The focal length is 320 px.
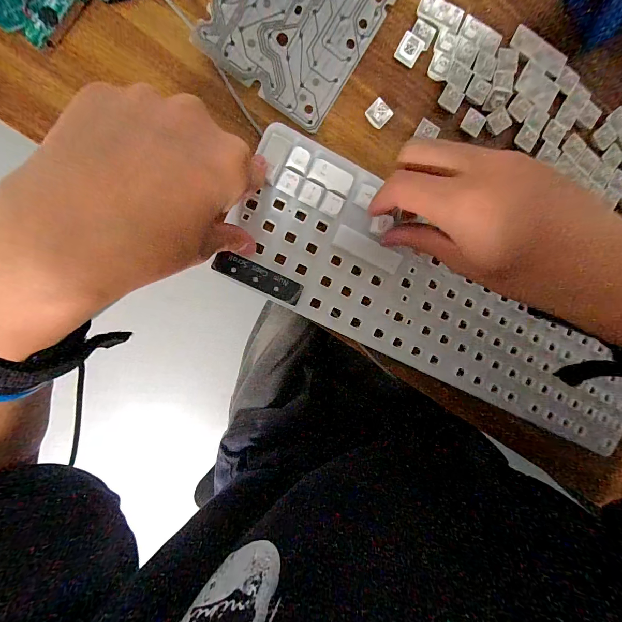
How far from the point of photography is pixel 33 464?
10.21 inches

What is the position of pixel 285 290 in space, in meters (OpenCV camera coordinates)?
(-0.020, -0.017, 0.254)

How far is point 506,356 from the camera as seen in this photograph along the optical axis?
289 mm

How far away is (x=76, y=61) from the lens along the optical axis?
230mm

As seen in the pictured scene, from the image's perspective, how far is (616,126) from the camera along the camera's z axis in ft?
0.92

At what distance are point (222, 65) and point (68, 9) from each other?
0.11 meters

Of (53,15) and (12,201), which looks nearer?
(12,201)

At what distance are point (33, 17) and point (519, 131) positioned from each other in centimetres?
37.9

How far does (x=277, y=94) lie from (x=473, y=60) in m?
0.16

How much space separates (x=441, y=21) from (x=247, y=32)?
15.5 centimetres

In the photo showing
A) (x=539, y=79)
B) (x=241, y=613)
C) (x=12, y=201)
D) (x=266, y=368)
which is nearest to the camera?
(x=12, y=201)

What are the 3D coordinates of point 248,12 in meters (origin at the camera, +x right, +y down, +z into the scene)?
(-0.046, -0.221, 0.234)

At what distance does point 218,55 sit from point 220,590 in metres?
0.37

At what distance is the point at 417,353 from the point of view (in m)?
0.28

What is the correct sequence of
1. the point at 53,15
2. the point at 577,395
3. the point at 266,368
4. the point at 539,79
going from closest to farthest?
the point at 53,15
the point at 539,79
the point at 577,395
the point at 266,368

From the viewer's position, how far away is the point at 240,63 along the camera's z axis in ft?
0.79

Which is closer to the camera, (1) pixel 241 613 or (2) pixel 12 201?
(2) pixel 12 201

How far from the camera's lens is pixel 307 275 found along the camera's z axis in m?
0.26

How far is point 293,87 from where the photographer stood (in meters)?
0.25

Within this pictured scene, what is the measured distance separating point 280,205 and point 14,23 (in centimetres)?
21.9

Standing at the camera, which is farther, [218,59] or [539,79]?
[539,79]

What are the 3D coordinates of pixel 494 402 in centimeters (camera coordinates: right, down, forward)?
(16.9, 8.4, 29.1)

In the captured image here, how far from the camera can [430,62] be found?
0.26m
